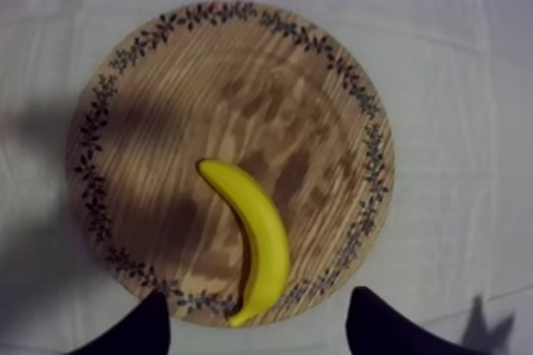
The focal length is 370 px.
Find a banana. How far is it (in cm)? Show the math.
Position in the image: (228, 178)
Opposite edges: (235, 166), (263, 312)
Size in the image = √((263 − 235)² + (312 − 166)²) = 149 px
True size ≈ 14.3 cm
Depth = focal length × true size ÷ size in the image = 370 × 14.3 ÷ 149 = 35.5 cm
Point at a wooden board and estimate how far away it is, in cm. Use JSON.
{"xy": [228, 84], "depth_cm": 36.0}
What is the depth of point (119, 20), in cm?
34.5
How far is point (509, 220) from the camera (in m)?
0.43
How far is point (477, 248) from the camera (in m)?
0.42
